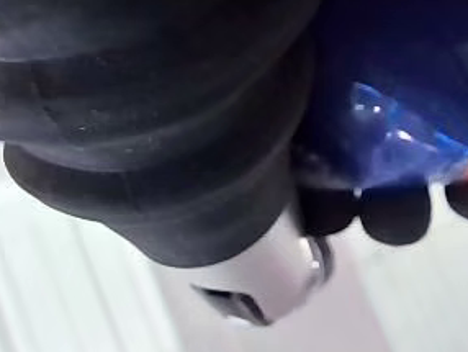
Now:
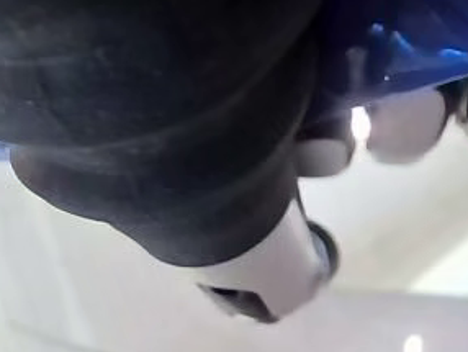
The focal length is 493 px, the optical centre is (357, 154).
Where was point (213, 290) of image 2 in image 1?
on the gripper
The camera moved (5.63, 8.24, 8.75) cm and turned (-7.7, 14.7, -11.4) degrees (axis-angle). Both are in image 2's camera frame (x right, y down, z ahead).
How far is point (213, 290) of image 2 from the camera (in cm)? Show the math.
Same point in image 1: it moves with the camera, so can't triangulate
Estimated depth ≈ 10.0 cm
